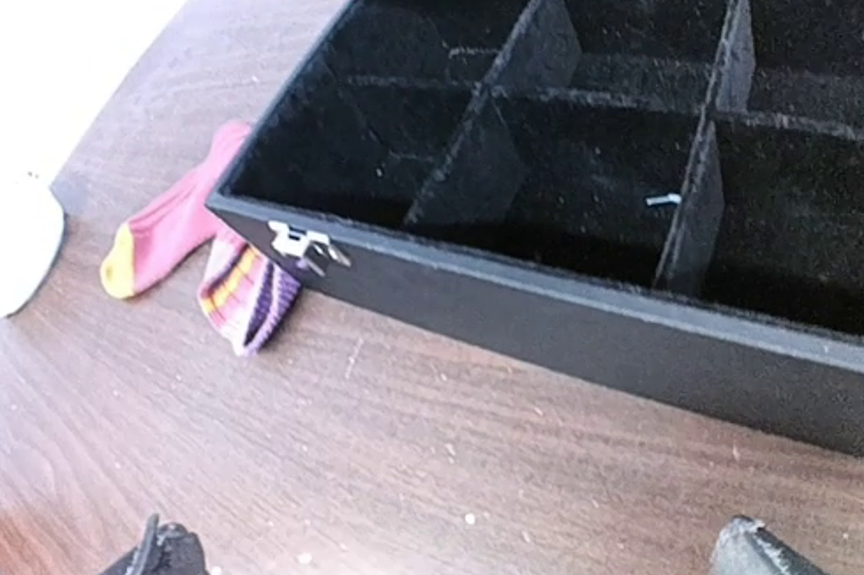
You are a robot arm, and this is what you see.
Q: Would lifting the metal latch located at (302, 244) straight up in the picture leave it on the left side of the image?
A: Yes.
Q: If the camera were level and pointing due south, would the metal latch located at (302, 244) be toward the west or east?
A: East.
Q: With fake shallow focus locked on the nearest part of the scene, which of the metal latch located at (302, 244) or the sock located at (177, 223) would look crisper?
A: The metal latch.
Q: Would the metal latch located at (302, 244) need a longer hook than the sock located at (177, 223) to pull it in to the camera?
A: No.
